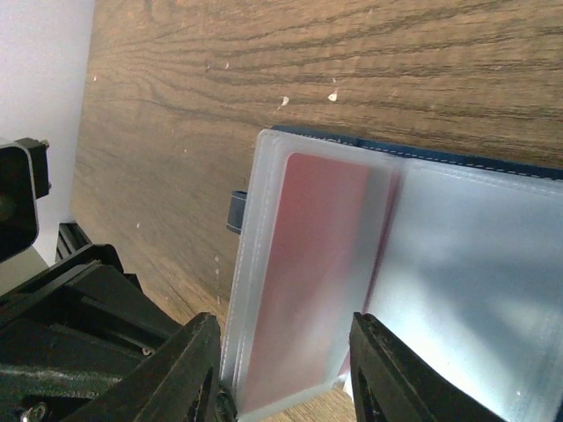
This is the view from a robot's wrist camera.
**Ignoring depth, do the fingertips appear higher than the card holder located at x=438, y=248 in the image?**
no

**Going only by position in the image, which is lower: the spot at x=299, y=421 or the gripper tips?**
the spot at x=299, y=421

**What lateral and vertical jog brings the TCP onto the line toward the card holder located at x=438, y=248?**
51 mm to the right and 12 mm up

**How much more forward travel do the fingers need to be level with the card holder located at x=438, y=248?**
27 mm

